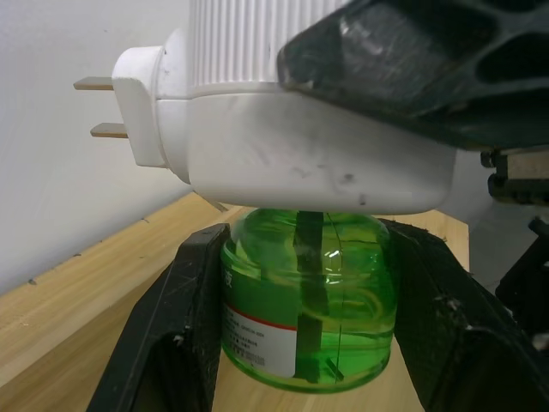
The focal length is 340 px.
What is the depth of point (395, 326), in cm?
8.0
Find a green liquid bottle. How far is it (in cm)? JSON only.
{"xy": [310, 297], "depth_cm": 6.6}
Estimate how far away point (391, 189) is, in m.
0.055
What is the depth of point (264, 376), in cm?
7.1
